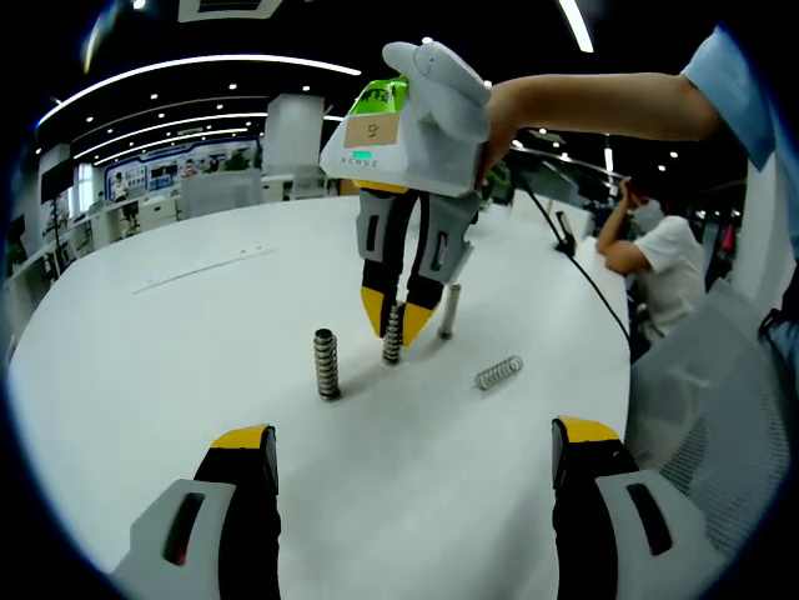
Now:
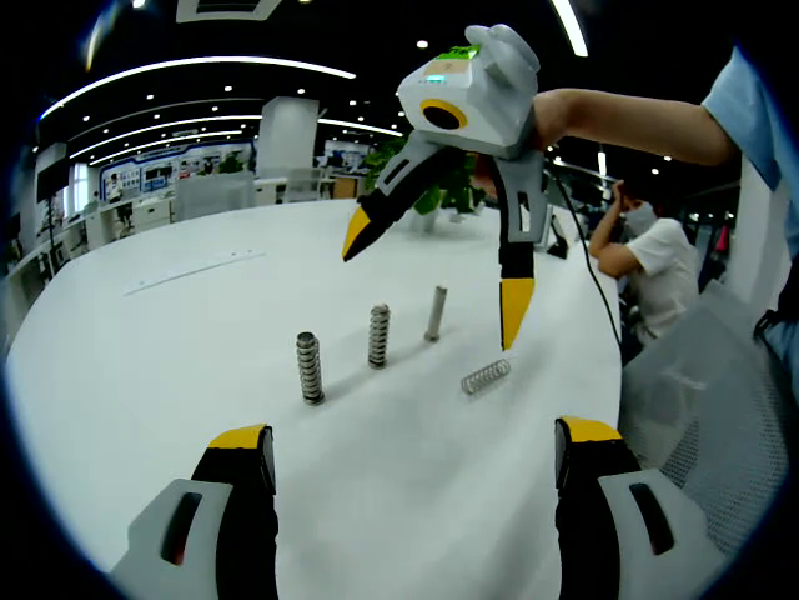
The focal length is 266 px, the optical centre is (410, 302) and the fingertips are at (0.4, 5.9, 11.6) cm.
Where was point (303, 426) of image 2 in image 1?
[317, 423]
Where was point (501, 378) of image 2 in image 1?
[513, 374]
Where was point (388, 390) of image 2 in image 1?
[402, 387]
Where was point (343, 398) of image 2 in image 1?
[358, 394]
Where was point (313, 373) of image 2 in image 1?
[330, 369]
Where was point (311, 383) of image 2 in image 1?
[327, 379]
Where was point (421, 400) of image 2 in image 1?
[433, 397]
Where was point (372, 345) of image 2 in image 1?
[387, 342]
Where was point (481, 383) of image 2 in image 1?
[494, 379]
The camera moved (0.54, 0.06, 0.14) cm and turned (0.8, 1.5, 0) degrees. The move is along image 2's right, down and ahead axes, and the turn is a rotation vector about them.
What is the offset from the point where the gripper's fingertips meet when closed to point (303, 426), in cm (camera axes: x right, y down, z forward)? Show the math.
In image 1: (317, 423)
Lens distortion: too large to triangulate
Estimated depth ≈ 16.3 cm
Right of the camera ≈ -7.6 cm
Down from the camera ≈ 8.8 cm
Offset = (right, down, depth) - fingertips = (-7.6, 8.8, 16.3) - (0.4, 5.9, 11.6) = (-8.0, 2.9, 4.7) cm
Between the fingers? no
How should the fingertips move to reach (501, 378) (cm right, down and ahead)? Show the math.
In image 1: (513, 374)
Lens distortion: small
With the camera's turn undone = (513, 374) rotated by (-0.8, -1.5, 0) degrees = (505, 377)
Disparity in x = 505 - 501 = 4 px, too small to triangulate
Estimated depth ≈ 23.7 cm
Right of the camera ≈ 8.7 cm
Down from the camera ≈ 7.3 cm
Offset = (right, down, depth) - fingertips = (8.7, 7.3, 23.7) - (0.4, 5.9, 11.6) = (8.3, 1.4, 12.1) cm
Between the fingers? no
